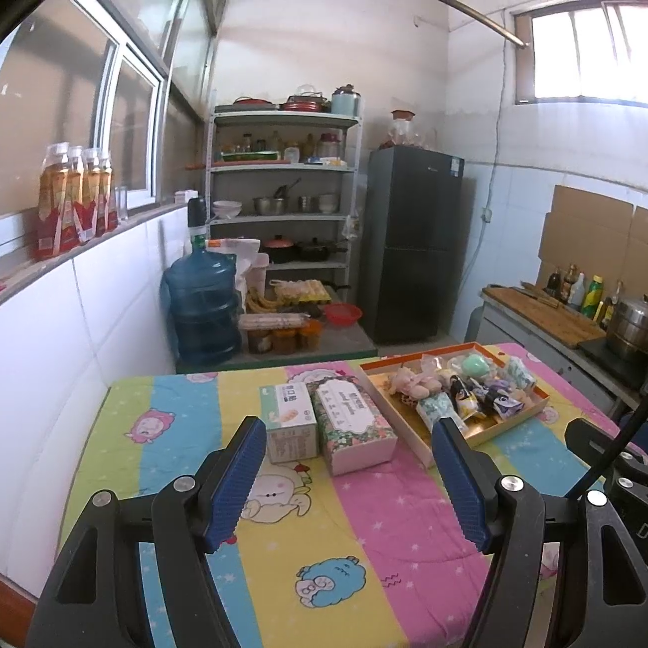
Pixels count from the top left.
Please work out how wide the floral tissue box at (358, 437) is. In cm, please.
8.5 cm

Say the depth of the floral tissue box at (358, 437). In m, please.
0.359 m

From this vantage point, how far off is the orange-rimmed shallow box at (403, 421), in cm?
42.2 cm

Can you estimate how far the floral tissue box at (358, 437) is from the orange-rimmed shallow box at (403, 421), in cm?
9.0 cm

